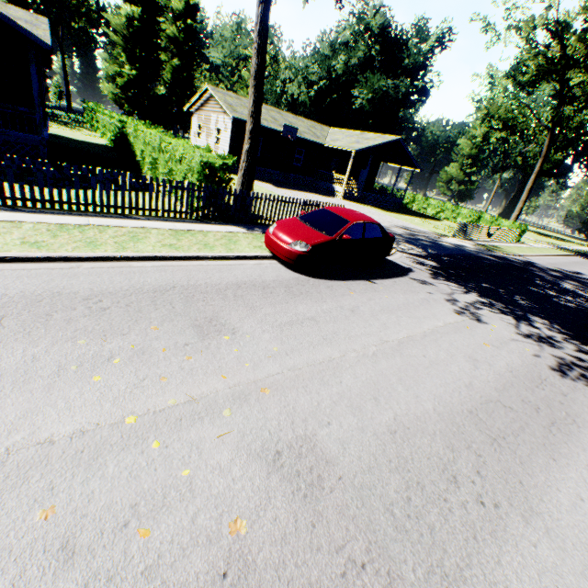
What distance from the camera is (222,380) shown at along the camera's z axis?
3.99 meters

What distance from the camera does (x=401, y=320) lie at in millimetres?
7070

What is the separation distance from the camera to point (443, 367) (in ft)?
18.4

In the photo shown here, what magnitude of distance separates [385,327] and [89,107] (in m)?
49.4

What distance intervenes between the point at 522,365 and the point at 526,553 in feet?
14.9

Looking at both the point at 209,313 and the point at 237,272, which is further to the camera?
the point at 237,272

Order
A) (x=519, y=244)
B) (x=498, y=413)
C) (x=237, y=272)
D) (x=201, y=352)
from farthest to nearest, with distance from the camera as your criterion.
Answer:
(x=519, y=244), (x=237, y=272), (x=498, y=413), (x=201, y=352)

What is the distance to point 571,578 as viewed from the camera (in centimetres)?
279

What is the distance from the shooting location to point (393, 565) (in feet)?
8.34

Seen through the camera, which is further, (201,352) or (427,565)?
(201,352)

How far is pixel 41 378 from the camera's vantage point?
339cm

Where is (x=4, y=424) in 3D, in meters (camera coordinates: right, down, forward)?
(-2.79, 1.26, 2.83)

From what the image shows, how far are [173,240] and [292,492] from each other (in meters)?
7.02

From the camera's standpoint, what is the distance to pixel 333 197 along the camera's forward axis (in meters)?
28.8

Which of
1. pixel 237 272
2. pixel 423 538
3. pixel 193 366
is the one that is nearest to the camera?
pixel 423 538

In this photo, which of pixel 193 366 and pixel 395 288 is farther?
pixel 395 288

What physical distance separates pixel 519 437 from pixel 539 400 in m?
1.54

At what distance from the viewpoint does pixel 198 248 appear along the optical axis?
795 centimetres

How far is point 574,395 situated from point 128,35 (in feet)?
201

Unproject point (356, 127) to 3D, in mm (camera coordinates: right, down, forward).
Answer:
(9439, -25009, 44094)

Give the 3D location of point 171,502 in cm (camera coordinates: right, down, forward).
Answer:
(-108, 182, 258)

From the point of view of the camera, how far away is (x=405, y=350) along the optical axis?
583cm

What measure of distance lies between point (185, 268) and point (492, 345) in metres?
7.48
